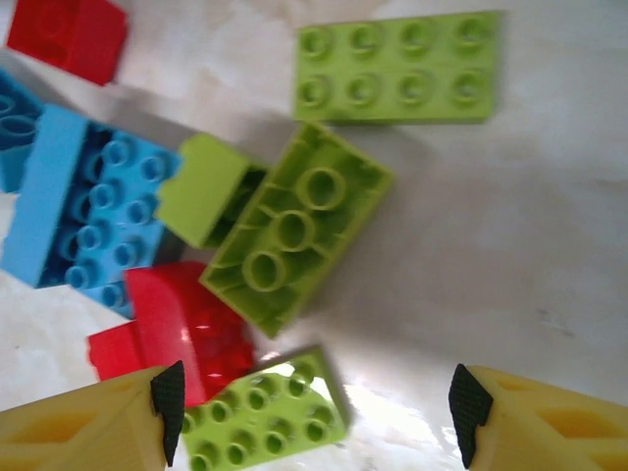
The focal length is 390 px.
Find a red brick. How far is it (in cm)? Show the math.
Pixel: (172, 329)
Edges: (126, 286), (207, 399)
Span in the image = sqrt((207 - 126)^2 + (399 - 286)^2) = 139 px
True span: about 4.6 cm
Depth = focal length * true span / span in the image = 390 * 4.6 / 139 = 12.9 cm
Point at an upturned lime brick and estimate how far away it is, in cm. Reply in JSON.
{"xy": [295, 226], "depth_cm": 12.7}
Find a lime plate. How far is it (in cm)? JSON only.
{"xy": [265, 412], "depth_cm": 13.9}
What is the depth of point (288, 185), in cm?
12.5
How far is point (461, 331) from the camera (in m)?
0.129
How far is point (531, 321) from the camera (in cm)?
12.3
